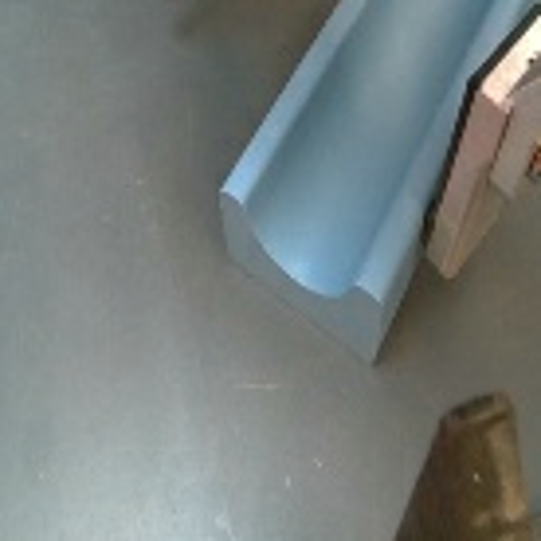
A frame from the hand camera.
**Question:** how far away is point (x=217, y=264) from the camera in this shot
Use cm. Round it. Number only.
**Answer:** 15

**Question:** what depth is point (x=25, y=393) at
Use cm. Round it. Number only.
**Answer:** 14

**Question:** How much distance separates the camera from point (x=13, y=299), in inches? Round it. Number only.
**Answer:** 6

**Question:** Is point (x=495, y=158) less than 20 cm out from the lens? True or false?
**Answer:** True.

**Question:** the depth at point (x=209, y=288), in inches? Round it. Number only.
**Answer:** 6

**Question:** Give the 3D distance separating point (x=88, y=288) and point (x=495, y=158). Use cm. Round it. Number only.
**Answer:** 9

